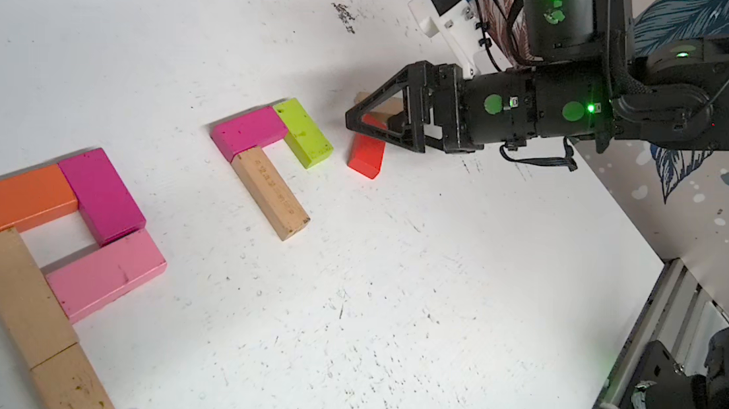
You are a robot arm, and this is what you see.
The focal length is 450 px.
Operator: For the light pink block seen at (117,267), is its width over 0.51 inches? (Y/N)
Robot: Y
